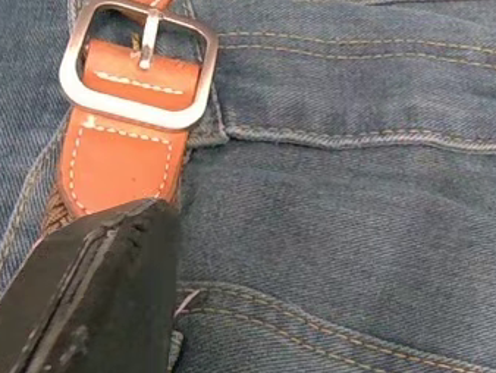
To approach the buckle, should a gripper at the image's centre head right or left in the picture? left
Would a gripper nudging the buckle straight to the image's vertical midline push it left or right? right
